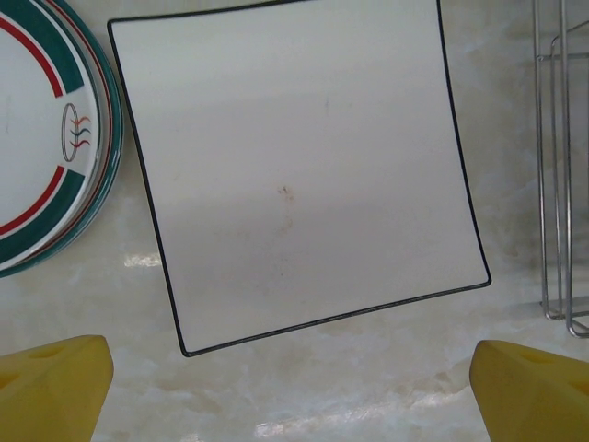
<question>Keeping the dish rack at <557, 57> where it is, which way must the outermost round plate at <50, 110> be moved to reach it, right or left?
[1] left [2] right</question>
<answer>[2] right</answer>
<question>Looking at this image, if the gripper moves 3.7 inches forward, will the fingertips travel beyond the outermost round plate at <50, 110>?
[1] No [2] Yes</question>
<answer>[1] No</answer>
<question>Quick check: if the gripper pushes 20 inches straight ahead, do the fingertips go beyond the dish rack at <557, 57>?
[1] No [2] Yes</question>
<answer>[2] Yes</answer>
